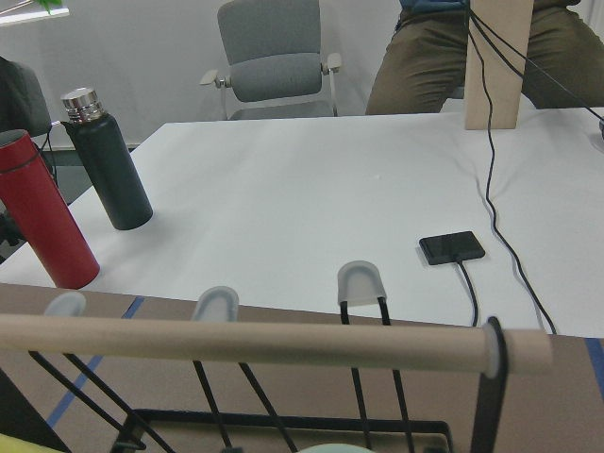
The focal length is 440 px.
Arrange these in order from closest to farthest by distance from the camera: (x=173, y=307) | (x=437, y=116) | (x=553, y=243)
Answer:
(x=173, y=307)
(x=553, y=243)
(x=437, y=116)

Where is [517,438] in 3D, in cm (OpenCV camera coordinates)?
(13.9, 13.6, 28.2)

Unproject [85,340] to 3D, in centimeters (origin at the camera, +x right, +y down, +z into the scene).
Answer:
(-8.0, 4.2, 16.2)

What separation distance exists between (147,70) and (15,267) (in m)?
1.957

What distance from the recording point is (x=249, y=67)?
1.957 meters

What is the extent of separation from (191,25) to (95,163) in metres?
1.781

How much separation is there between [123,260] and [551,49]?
1001 mm

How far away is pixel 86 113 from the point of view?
63.4 cm

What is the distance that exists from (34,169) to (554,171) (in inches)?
29.89

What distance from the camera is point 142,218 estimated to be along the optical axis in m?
0.747

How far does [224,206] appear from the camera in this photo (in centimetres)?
76.2

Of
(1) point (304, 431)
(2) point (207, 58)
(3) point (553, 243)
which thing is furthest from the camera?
(2) point (207, 58)

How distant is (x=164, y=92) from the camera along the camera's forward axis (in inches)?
95.77

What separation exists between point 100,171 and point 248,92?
4.661 feet

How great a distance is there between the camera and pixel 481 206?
0.663 metres

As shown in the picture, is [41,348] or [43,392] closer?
[41,348]

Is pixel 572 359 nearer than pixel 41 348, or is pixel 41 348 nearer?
pixel 41 348

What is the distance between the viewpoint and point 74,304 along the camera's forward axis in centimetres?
20.4

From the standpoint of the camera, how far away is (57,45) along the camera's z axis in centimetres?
240.6

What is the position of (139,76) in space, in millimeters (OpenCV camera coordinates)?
(-895, -833, 2408)

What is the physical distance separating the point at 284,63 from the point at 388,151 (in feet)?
4.143

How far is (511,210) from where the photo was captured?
644 mm

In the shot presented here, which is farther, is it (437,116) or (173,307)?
(437,116)
